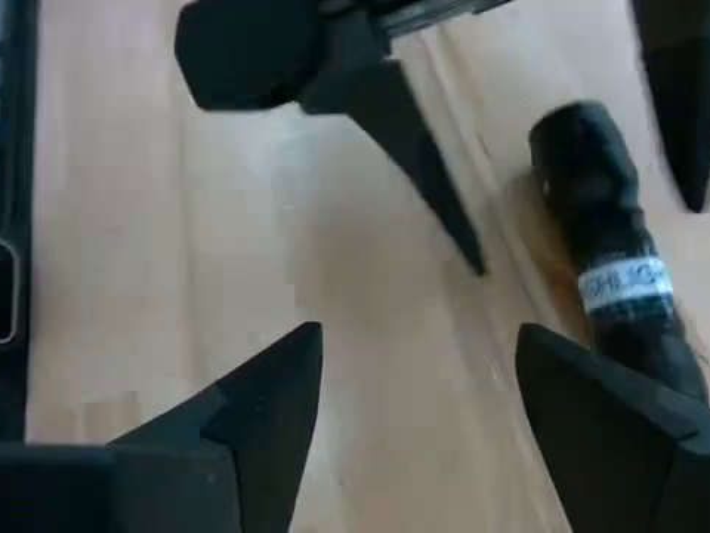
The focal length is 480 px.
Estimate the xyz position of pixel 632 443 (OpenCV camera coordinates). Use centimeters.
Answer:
(3.9, 2.5, 6.4)

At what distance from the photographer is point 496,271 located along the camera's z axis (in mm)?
188

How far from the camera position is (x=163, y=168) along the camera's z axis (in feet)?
0.76

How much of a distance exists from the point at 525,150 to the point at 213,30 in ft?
0.46

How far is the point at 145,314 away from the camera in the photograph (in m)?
0.20

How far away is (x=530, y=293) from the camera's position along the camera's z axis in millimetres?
182

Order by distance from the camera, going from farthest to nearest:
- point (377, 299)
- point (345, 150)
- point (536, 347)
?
point (345, 150), point (377, 299), point (536, 347)

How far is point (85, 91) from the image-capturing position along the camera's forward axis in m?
0.26

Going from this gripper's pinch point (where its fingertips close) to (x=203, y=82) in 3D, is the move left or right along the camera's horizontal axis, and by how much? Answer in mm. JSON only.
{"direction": "left", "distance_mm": 59}

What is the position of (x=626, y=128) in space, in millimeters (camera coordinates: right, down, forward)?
(122, -62, 207)

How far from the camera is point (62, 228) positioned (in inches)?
8.84

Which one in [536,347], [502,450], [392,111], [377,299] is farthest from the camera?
[377,299]

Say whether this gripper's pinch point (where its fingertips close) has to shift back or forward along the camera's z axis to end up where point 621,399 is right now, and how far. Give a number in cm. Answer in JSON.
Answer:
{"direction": "back", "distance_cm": 4.1}

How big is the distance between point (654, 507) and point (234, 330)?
6.25 inches

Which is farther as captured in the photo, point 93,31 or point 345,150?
point 93,31

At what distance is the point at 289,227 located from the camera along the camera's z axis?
0.21 metres

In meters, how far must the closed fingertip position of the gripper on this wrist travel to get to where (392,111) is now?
0.07

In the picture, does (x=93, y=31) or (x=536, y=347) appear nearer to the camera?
(x=536, y=347)

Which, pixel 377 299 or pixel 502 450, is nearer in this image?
pixel 502 450

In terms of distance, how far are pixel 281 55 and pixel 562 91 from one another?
15.2cm

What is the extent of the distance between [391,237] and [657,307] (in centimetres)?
10.1

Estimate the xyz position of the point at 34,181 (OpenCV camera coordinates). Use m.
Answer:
(-0.152, -0.041, 0.238)

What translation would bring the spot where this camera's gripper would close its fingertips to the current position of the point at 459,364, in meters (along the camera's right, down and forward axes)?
(0.020, 0.017, 0.067)

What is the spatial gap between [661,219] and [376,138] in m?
0.13

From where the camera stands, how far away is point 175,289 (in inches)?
8.03

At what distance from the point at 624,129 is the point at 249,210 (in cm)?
17.2

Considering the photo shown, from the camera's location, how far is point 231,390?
0.07 m
